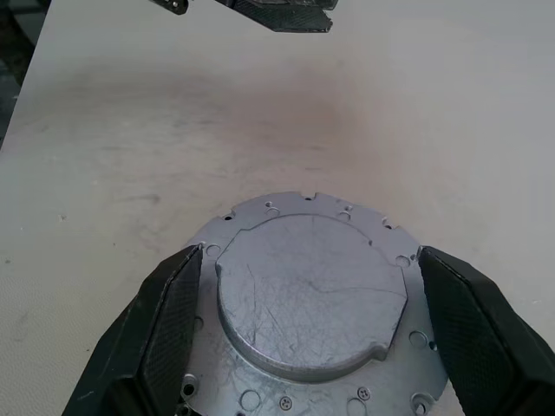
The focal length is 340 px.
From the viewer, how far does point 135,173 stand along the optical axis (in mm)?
173

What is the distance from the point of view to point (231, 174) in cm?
17.3

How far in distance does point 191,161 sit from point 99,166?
48 millimetres

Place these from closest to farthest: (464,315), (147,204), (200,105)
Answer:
1. (464,315)
2. (147,204)
3. (200,105)

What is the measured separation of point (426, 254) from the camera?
100 millimetres

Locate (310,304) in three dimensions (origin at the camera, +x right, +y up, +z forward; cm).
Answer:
(1.0, -2.7, 9.4)

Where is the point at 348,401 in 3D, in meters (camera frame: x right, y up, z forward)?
(0.018, -0.047, 0.082)

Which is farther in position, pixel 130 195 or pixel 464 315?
pixel 130 195

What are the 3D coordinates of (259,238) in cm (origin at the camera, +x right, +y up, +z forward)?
(-0.5, -1.0, 11.1)

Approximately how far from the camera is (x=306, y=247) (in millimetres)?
108

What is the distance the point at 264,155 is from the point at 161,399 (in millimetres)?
132

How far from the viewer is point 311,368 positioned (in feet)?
0.272

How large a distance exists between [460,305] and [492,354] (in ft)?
0.047

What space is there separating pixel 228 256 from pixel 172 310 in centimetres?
3.1

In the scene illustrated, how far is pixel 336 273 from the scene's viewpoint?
0.334 feet

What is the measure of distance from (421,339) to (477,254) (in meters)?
0.074

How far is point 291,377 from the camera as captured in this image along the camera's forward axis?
0.279ft

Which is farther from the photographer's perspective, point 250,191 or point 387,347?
point 250,191

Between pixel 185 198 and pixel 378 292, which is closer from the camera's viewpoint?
pixel 378 292

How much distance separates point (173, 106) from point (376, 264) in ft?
0.526

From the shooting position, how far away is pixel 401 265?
0.107 metres

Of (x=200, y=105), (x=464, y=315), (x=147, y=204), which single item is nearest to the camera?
(x=464, y=315)

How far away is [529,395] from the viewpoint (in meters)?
0.061
